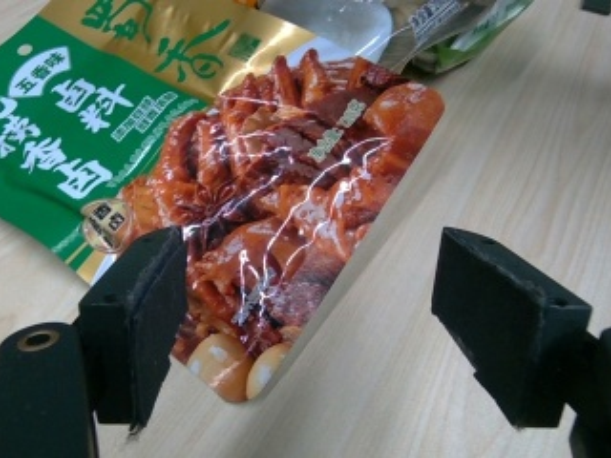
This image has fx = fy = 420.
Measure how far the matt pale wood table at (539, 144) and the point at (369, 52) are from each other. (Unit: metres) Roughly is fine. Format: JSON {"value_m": 0.11}
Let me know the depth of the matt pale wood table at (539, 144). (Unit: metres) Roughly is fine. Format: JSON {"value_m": 0.24}
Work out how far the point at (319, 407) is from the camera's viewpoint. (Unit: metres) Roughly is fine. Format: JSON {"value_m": 0.15}
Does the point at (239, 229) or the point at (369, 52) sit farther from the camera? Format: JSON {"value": "point at (369, 52)"}
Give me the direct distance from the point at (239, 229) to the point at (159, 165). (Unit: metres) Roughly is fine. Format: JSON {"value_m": 0.05}
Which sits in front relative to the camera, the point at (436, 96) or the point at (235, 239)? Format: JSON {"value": "point at (235, 239)"}
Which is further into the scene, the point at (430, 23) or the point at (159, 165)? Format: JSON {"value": "point at (430, 23)"}
